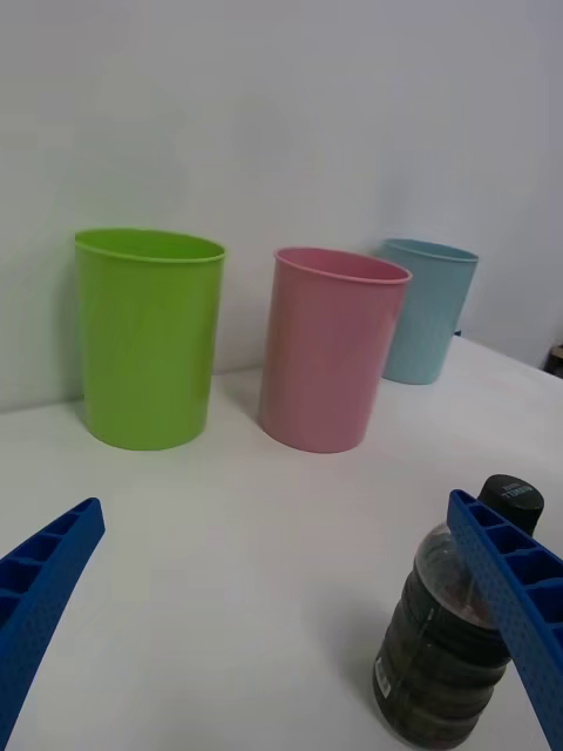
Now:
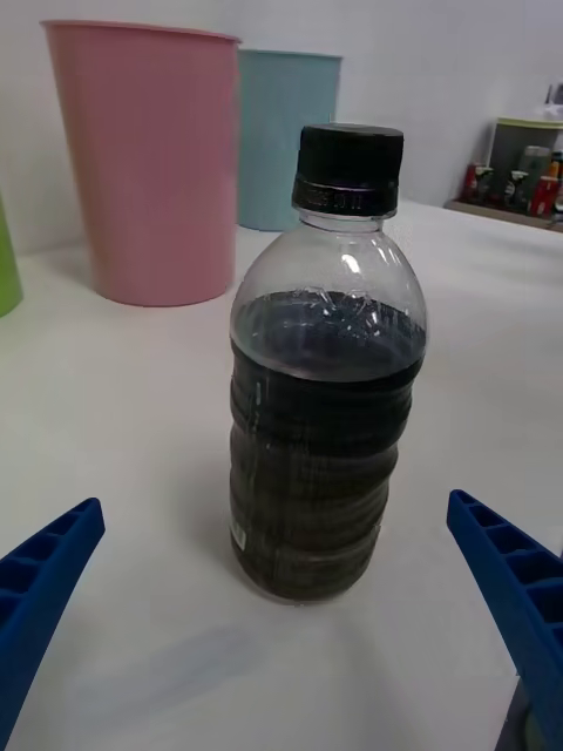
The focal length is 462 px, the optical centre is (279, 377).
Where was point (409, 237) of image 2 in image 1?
[515, 406]
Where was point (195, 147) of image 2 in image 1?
[363, 348]
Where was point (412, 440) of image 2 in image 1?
hidden
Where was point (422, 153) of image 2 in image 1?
[534, 306]
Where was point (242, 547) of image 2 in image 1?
[385, 695]
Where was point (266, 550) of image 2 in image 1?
[406, 705]
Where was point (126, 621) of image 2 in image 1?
[304, 727]
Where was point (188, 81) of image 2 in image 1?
[370, 309]
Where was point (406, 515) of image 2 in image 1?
[499, 697]
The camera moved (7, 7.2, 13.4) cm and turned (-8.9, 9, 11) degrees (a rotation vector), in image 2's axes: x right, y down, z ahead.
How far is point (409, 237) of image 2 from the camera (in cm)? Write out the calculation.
In image 1: (515, 406)
Lens distortion: small
With the camera's turn undone = (515, 406) rotated by (8.9, -9, -11) degrees = (426, 298)
Parallax in y = 298 − 237 = 61 px
Pixels from centre = 298 − 377 = -79 px
Depth = (focal length × move down − pixels from centre × move ahead) / parallax = (462 × 7.2 − (-79) × 13.4) / 61 = (3326.4 − (-1058.6)) / 61 = 4385 / 61 = 71.9 cm
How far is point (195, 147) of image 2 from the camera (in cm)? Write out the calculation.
In image 1: (363, 348)
Lens distortion: small
With the camera's turn undone = (363, 348) rotated by (8.9, -9, -11) degrees = (277, 267)
Parallax in y = 267 − 147 = 120 px
Pixels from centre = 267 − 377 = -110 px
Depth = (focal length × move down − pixels from centre × move ahead) / parallax = (462 × 7.2 − (-110) × 13.4) / 120 = (3326.4 − (-1474)) / 120 = 4800.4 / 120 = 40.0 cm
